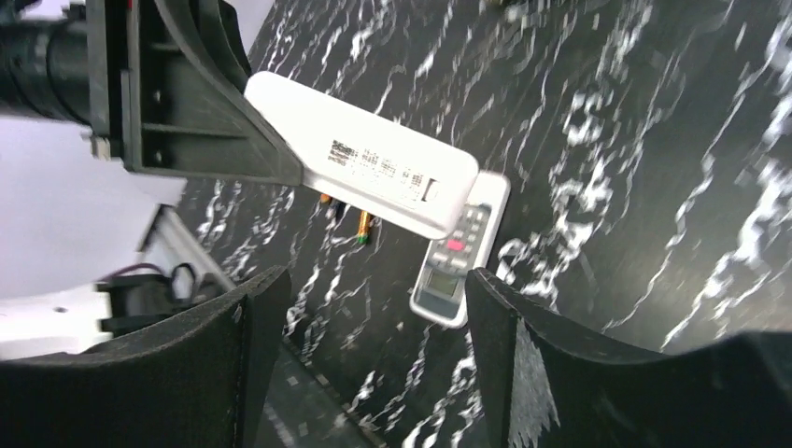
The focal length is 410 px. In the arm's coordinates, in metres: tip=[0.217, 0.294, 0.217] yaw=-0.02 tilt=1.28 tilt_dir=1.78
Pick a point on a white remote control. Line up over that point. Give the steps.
White remote control: at (458, 254)
Where the gripper would land: (549, 320)
Gap right in the picture ≈ -0.063 m
Gap up in the picture ≈ 0.059 m
Picture right, in the arm's axes = (cos(yaw), sin(yaw)) = (cos(-0.02), sin(-0.02)) = (1.000, -0.020)
Picture up, in the arm's axes = (-sin(yaw), cos(yaw)) = (0.020, 1.000)
Move = gap right × picture right + gap up × picture up = -0.063 × (1.000, -0.020) + 0.059 × (0.020, 1.000) = (-0.062, 0.060) m
Goal = tip + move = (0.217, 0.294) + (-0.062, 0.060) = (0.155, 0.354) m
Length of the move = √((-0.062)² + 0.060²) = 0.086 m
Already lined up (within 0.02 m)? 0.086 ≥ 0.02, so no
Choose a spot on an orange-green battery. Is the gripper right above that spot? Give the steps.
Orange-green battery: at (364, 224)
Where the gripper would land: (549, 320)
Gap right in the picture ≈ -0.171 m
Gap up in the picture ≈ 0.112 m
Picture right, in the arm's axes = (cos(yaw), sin(yaw)) = (cos(-0.02), sin(-0.02)) = (1.000, -0.020)
Picture up, in the arm's axes = (-sin(yaw), cos(yaw)) = (0.020, 1.000)
Move = gap right × picture right + gap up × picture up = -0.171 × (1.000, -0.020) + 0.112 × (0.020, 1.000) = (-0.169, 0.115) m
Goal = tip + move = (0.217, 0.294) + (-0.169, 0.115) = (0.048, 0.409) m
Length of the move = √((-0.169)² + 0.115²) = 0.204 m
Lined up (within 0.02 m)? 0.204 ≥ 0.02, so no
